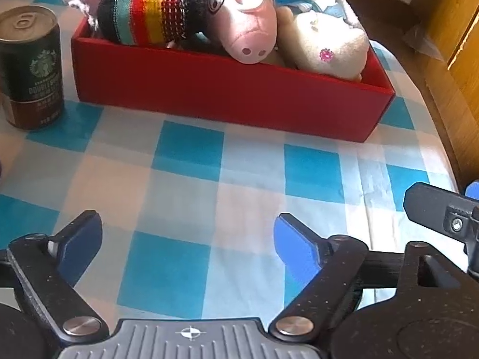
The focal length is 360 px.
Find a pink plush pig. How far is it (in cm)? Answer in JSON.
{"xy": [242, 13], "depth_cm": 25.5}
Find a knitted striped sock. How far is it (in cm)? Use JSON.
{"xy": [143, 15], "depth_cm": 25.3}
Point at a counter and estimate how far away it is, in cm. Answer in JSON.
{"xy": [191, 167], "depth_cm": 28.9}
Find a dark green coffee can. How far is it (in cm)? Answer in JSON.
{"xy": [27, 66], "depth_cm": 23.8}
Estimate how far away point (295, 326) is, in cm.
6.0
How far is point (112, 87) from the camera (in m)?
0.305
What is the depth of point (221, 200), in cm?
27.1
